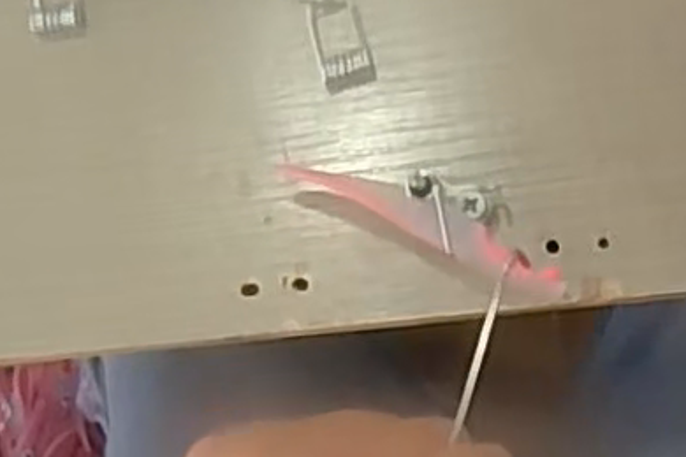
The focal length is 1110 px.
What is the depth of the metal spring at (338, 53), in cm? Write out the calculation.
Endpoints: (329, 2), (353, 89)
Physical span ≈ 2.5 cm
Span in the image = √((353 − 329)² + (89 − 2)²) = 90 px
Distance from the camera = focal length × physical span / span in the image = 1110 × 2.5 / 90 = 30.8 cm
